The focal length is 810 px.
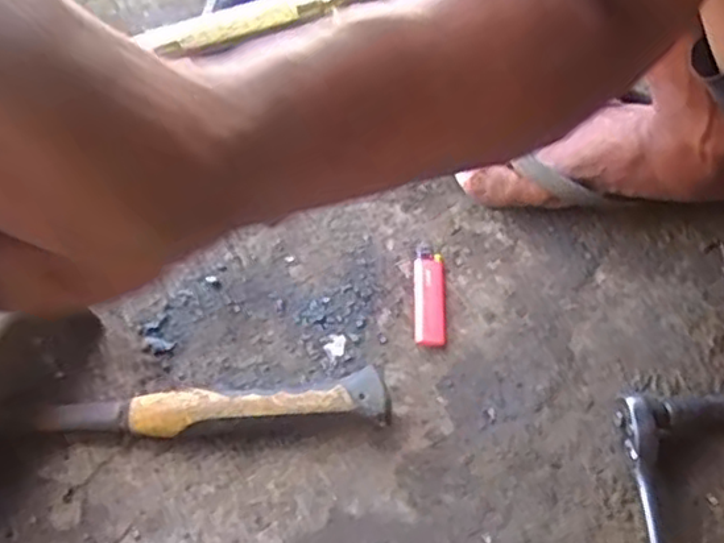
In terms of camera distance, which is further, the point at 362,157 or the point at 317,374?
the point at 317,374

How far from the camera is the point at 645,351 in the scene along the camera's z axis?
22.27 inches

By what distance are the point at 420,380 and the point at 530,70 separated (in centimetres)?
32.3

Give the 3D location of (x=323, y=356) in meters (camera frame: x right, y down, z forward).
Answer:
(-0.027, 0.063, 0.593)

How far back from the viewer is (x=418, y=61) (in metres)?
0.259

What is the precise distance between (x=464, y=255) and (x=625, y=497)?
210 millimetres

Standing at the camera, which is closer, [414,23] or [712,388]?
[414,23]

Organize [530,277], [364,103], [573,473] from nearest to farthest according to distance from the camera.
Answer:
[364,103] → [573,473] → [530,277]

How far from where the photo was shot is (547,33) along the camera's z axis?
0.977 ft

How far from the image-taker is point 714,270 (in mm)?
583

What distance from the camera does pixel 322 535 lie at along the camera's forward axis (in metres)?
0.538

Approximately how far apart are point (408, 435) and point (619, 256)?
209 mm

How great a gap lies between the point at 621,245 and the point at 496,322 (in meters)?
0.114

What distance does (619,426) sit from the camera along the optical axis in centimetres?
52.9

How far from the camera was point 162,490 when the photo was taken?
56.4 centimetres

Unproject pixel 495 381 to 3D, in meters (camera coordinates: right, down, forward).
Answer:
(0.095, 0.079, 0.568)

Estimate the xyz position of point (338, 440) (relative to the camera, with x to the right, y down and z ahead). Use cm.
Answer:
(-1.6, 11.9, 56.5)

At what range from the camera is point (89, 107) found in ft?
0.493

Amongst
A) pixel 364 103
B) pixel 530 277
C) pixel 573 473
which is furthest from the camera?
pixel 530 277

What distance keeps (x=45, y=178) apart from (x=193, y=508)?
1.470 feet

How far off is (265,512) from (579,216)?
0.316m

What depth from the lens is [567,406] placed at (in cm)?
55.4
